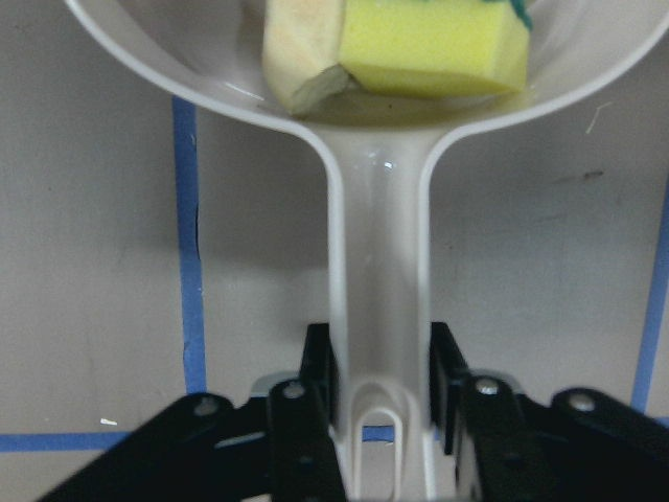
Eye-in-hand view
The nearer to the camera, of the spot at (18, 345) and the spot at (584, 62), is the spot at (584, 62).
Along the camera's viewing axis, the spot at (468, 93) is 169 mm out.
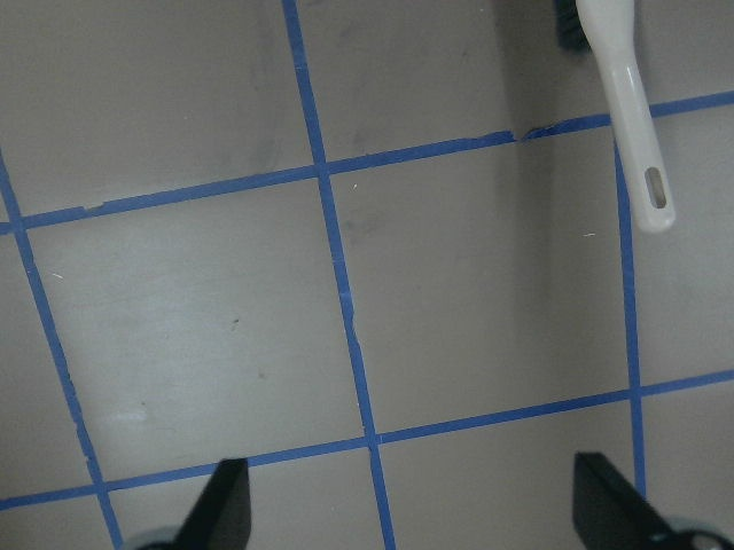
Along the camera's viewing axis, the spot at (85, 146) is 408 mm out.
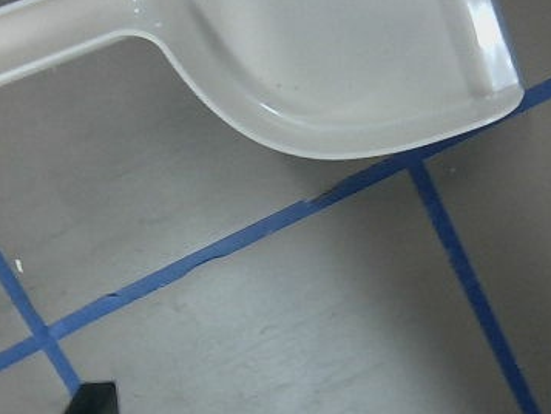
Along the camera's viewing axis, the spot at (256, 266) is 405 mm out.
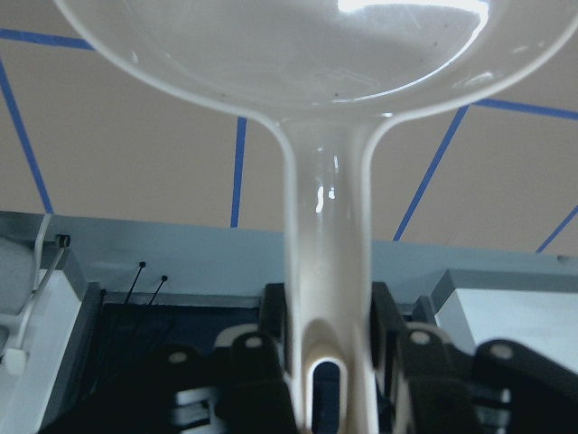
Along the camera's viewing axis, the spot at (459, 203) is 574 mm out.
